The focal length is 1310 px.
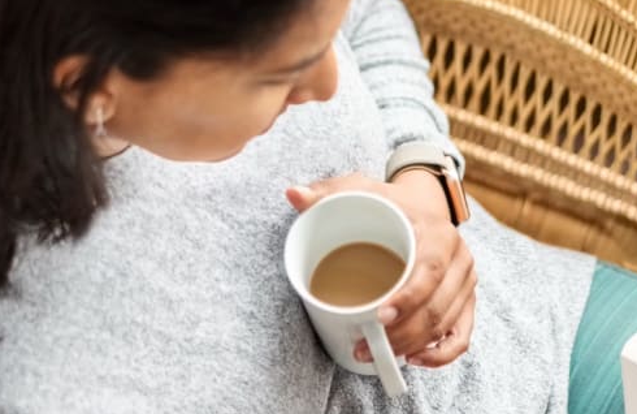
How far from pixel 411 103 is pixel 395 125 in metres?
0.03

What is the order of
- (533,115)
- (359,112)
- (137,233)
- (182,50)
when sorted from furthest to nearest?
(533,115) → (359,112) → (137,233) → (182,50)

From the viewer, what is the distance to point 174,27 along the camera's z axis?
0.68 metres

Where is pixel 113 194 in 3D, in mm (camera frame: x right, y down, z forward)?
(-140, -8, 893)

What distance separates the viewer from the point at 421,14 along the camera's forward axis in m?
1.30

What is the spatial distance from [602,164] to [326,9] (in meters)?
0.63

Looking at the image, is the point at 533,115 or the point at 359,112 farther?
the point at 533,115

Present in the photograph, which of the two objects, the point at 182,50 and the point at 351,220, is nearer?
the point at 182,50

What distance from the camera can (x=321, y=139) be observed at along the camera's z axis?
1.02 meters

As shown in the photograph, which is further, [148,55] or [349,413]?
[349,413]

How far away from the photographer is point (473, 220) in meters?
1.19

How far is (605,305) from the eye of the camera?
3.91 feet

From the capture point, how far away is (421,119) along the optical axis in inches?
44.0

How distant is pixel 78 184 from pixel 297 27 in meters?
0.18

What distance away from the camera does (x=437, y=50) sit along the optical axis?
1.35m

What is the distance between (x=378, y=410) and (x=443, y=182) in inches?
7.7

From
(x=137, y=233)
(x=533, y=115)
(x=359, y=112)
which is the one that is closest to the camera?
(x=137, y=233)

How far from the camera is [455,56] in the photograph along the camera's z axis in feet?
4.30

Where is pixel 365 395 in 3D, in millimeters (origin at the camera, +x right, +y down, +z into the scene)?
(37, 145, 1012)

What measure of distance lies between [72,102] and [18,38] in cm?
5

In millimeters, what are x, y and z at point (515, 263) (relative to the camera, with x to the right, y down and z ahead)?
(177, 51, 1181)

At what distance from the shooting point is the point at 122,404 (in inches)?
33.2

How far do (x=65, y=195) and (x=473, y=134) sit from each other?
2.03ft
